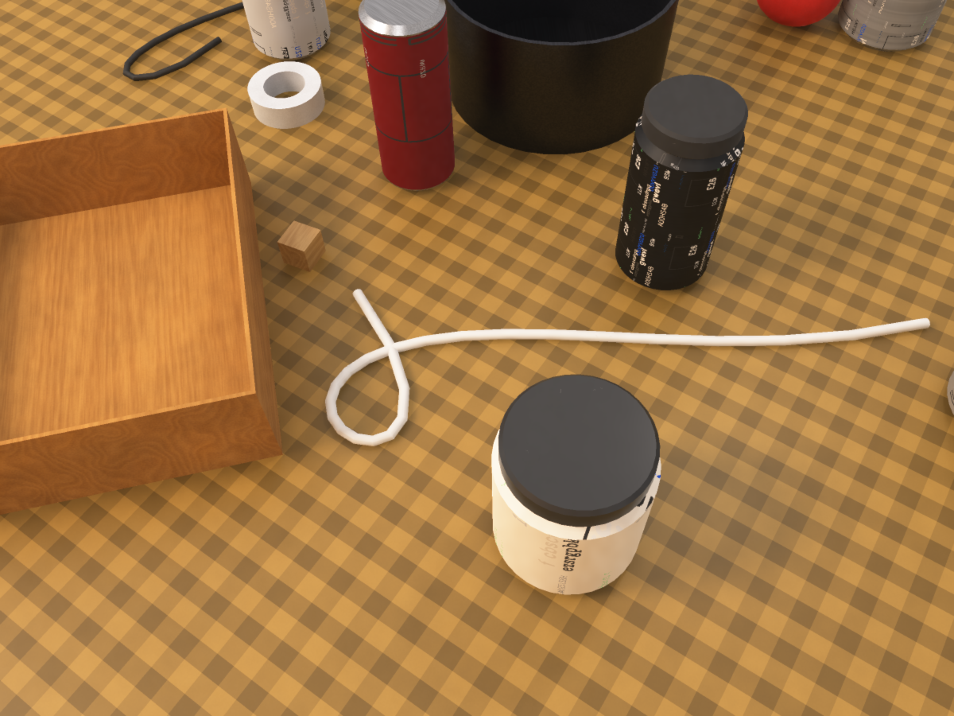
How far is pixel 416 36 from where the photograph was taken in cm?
50.7

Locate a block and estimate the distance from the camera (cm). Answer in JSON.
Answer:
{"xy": [301, 246], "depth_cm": 55.9}

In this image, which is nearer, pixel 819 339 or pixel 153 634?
pixel 153 634

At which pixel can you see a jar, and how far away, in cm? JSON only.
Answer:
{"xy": [573, 482], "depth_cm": 37.5}

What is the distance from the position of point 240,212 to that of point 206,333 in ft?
0.263

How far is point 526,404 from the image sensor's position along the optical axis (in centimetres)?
39.8

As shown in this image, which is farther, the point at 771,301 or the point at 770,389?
the point at 771,301

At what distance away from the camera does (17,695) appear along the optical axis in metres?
0.425

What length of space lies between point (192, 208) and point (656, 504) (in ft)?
1.235

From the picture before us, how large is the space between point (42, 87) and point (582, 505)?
1.903 ft

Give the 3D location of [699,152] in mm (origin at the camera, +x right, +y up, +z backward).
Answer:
(119, 110, -458)

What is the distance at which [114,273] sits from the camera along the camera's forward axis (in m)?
0.573

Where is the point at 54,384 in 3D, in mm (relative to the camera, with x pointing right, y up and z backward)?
(-258, -16, -524)

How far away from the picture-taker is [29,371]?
530 millimetres

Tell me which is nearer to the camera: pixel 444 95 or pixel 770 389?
pixel 770 389

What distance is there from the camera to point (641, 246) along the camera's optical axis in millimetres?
527

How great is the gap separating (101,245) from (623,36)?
0.377 m

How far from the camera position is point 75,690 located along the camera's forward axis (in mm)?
425

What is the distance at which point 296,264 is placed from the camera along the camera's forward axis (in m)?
0.573
